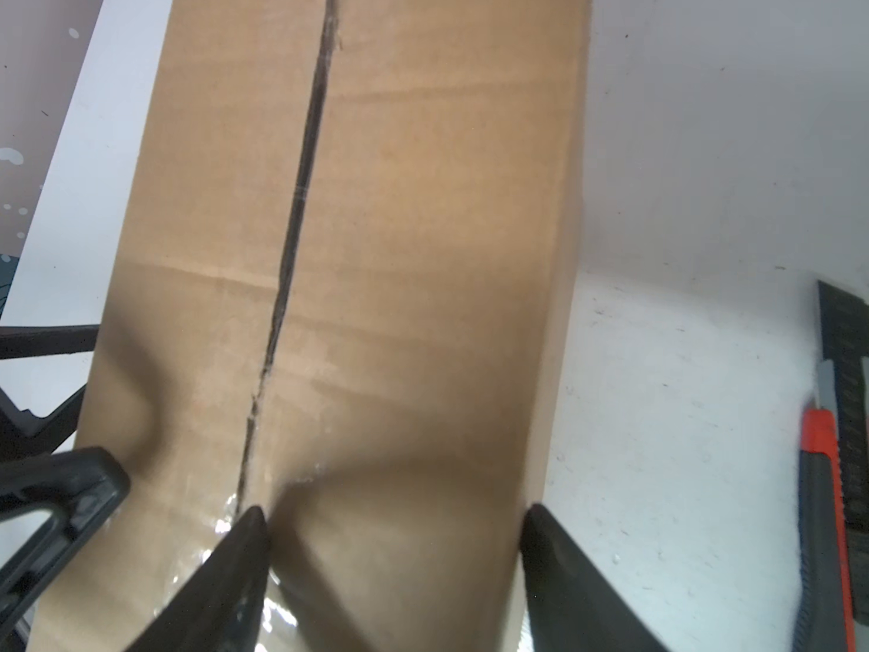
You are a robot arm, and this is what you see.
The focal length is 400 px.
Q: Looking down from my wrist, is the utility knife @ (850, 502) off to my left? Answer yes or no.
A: No
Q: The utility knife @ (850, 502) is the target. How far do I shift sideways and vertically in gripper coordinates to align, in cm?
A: right 18.7; down 5.5
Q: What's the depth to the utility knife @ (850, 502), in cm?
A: 16.2
